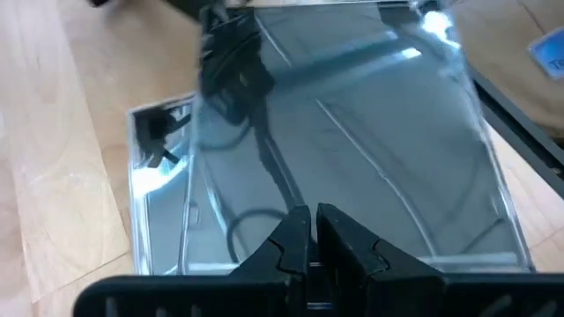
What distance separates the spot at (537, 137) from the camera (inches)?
5.3 in
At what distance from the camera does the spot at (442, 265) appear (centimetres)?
11.7 cm
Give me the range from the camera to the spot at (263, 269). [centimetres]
6.0 cm
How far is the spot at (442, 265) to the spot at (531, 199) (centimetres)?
5.1 cm
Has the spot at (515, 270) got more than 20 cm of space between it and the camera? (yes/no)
no
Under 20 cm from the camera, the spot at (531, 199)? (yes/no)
yes
